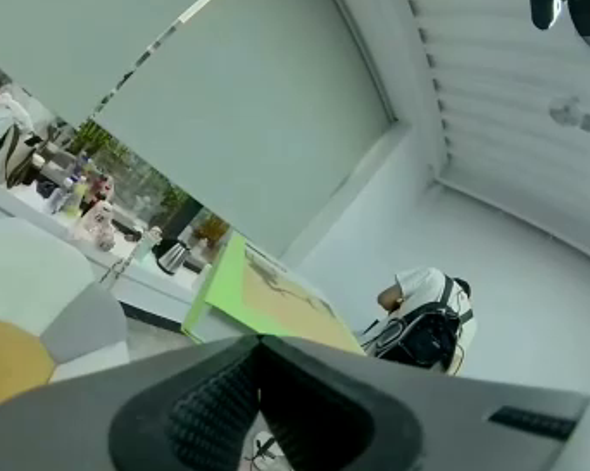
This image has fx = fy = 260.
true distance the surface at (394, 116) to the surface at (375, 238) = 120.7 centimetres
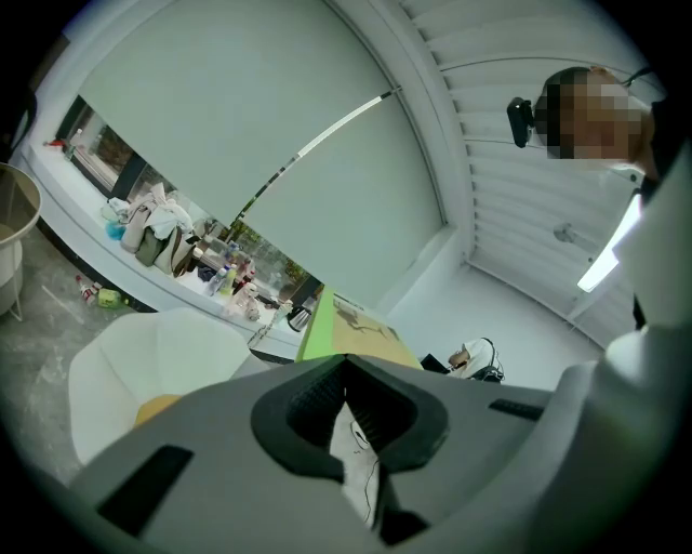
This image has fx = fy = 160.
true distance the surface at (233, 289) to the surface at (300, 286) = 56.7 centimetres
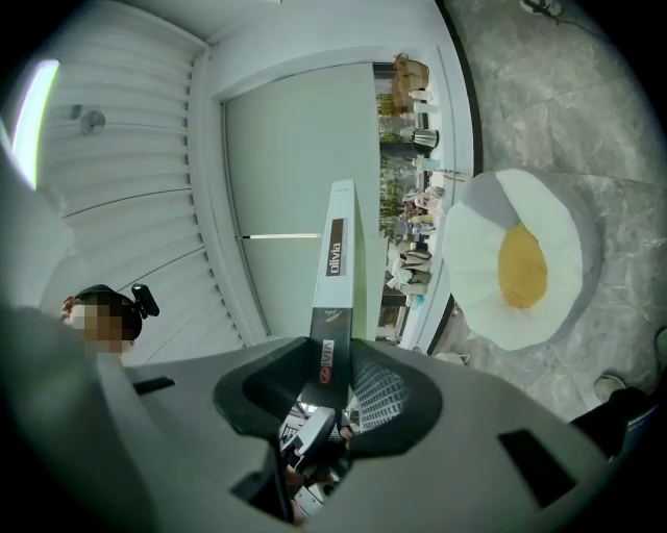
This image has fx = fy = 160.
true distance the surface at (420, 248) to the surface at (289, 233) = 136.3 centimetres
